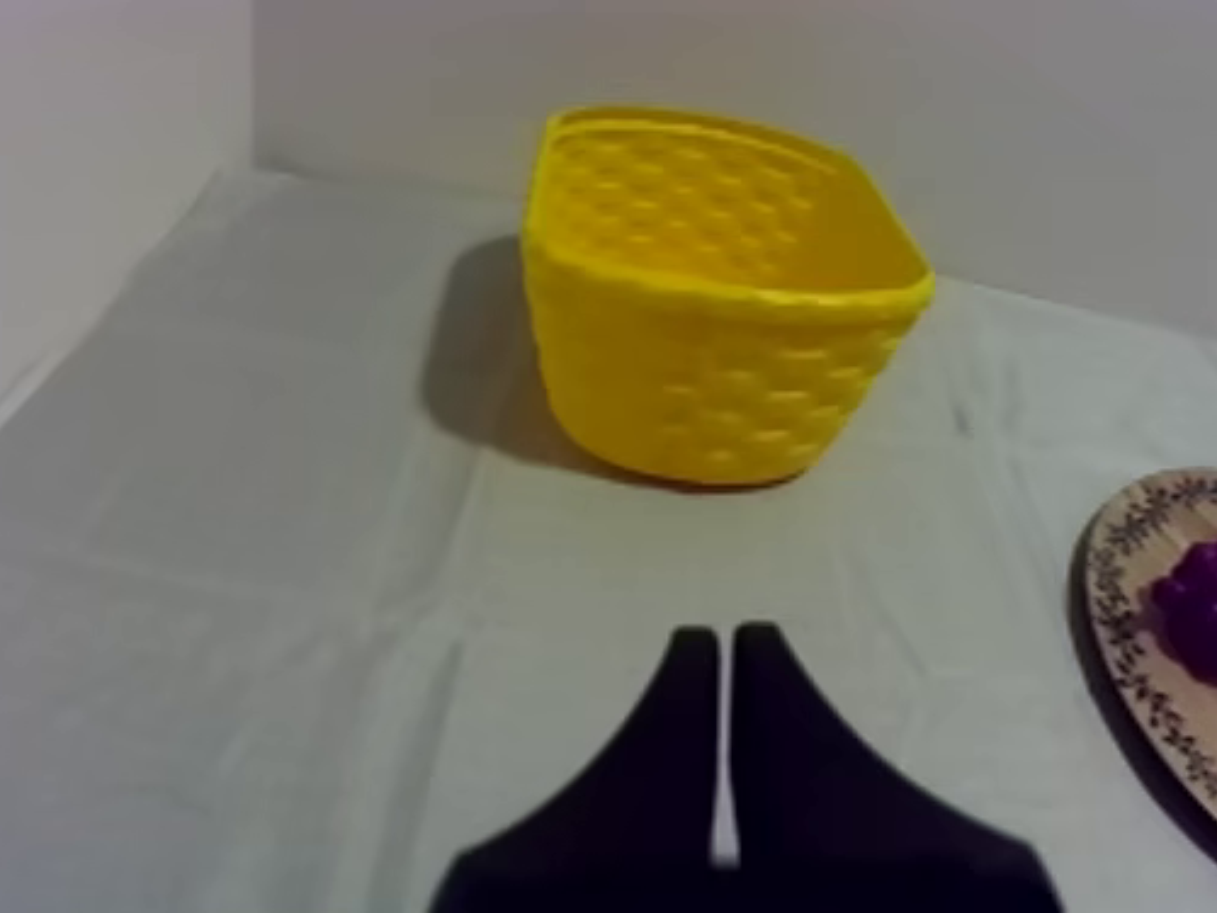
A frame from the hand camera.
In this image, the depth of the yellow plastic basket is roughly 0.372 metres.
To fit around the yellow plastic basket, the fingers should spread 0.168 metres.
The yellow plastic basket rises 0.113 metres from the table.
